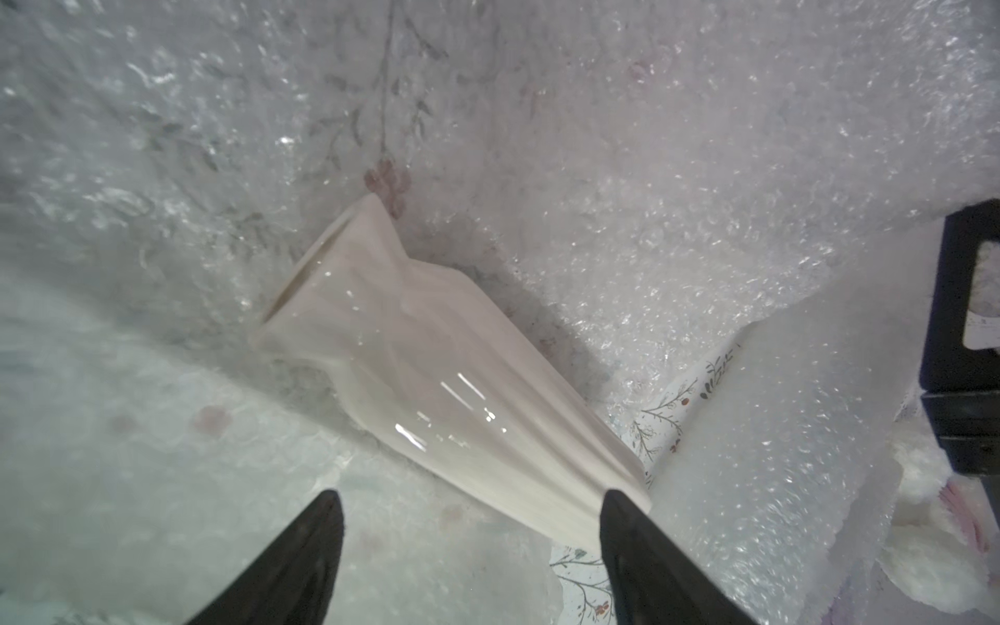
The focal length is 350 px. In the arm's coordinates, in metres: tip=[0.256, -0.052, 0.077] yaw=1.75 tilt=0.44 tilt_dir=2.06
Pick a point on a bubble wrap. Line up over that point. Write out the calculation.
Bubble wrap: pixel (651, 165)
Going straight down, the gripper lands at: (413, 381)
Gap right in the image ≈ 0.123 m
Gap up in the image ≈ 0.084 m
Image right, in the arm's axes = (cos(yaw), sin(yaw)) = (cos(1.75), sin(1.75)) = (-0.178, 0.984)
Image up, in the arm's axes = (-sin(yaw), cos(yaw)) = (-0.984, -0.178)
Move = gap right × image right + gap up × image up = 0.123 × (-0.178, 0.984) + 0.084 × (-0.984, -0.178) = (-0.105, 0.106) m
New position = tip + move = (0.256, -0.052) + (-0.105, 0.106) = (0.151, 0.054) m
Distance to move = √((-0.105)² + 0.106²) = 0.149 m
Lined up before moving (within 0.02 m)? 0.149 ≥ 0.02, so no
